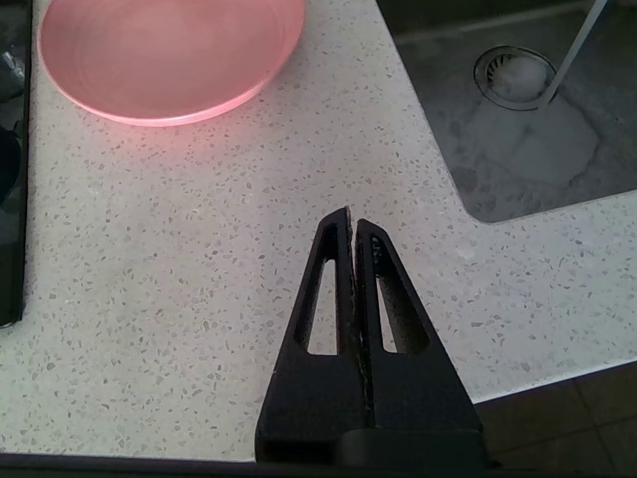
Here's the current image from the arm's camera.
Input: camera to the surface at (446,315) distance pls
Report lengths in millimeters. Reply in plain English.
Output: The picture puts the surface at (446,315) at a depth of 259 mm.
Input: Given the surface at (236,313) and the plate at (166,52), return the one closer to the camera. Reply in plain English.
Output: In the comparison between the surface at (236,313) and the plate at (166,52), the closer to the camera is the surface at (236,313).
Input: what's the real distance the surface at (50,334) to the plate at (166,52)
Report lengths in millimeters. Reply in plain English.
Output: Going straight from the surface at (50,334) to the plate at (166,52) covers 231 mm.
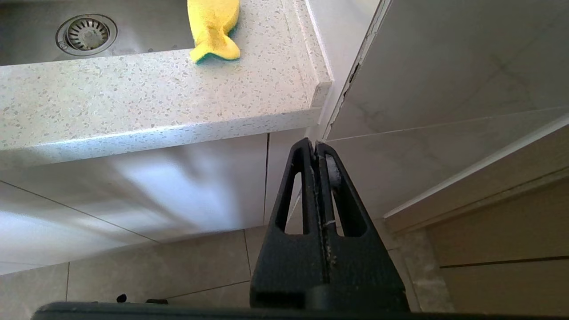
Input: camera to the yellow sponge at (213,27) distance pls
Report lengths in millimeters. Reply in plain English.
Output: The picture puts the yellow sponge at (213,27) at a depth of 312 mm.
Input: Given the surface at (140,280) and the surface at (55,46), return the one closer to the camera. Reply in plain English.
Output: In the comparison between the surface at (140,280) and the surface at (55,46), the closer to the camera is the surface at (55,46).
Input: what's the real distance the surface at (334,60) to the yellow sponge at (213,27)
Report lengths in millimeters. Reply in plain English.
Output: Going straight from the surface at (334,60) to the yellow sponge at (213,27) covers 145 mm.
